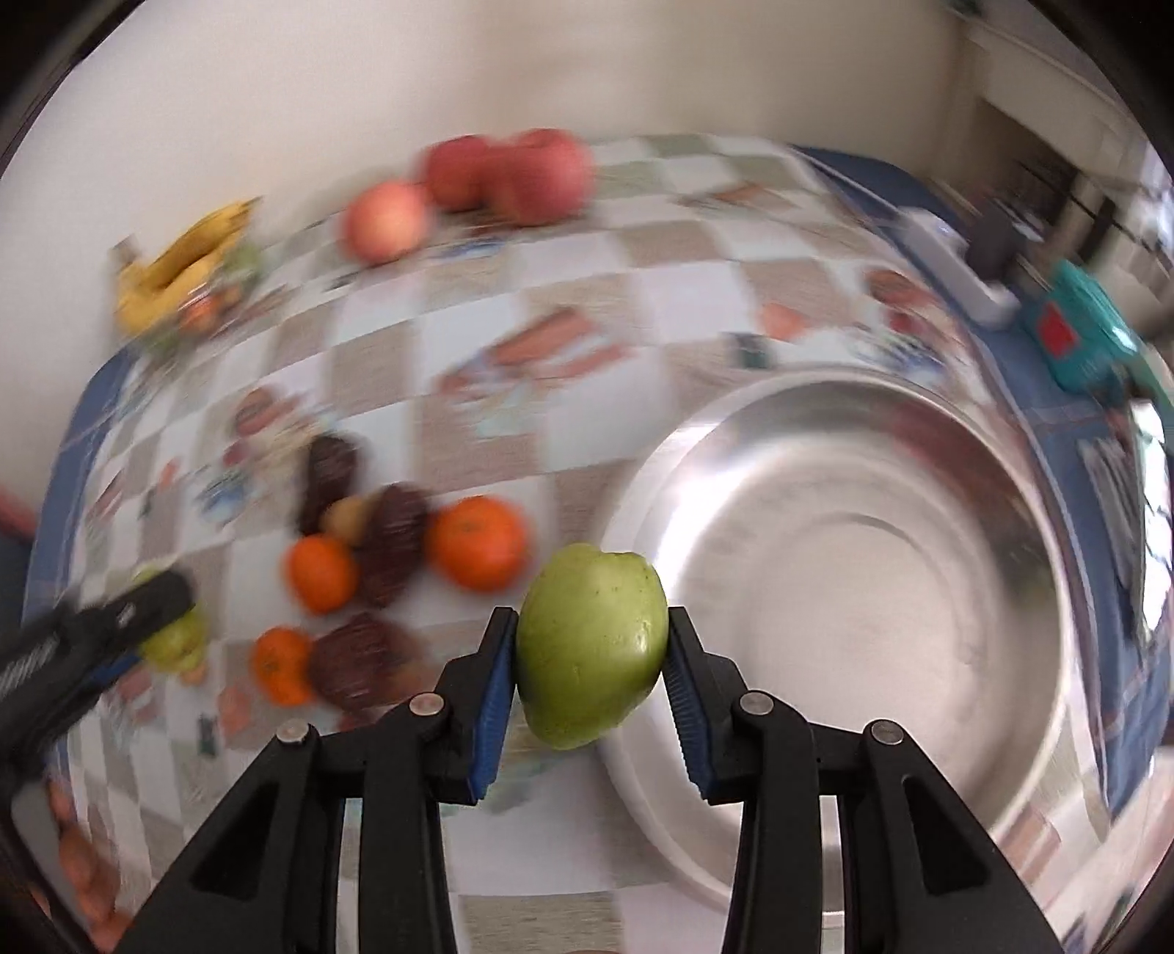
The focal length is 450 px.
Give three numbers, x, y, z, in cm: the position of the white power strip relative to the camera, with axes x right, y down, z forward. Answer: [28.0, -21.9, 23.8]
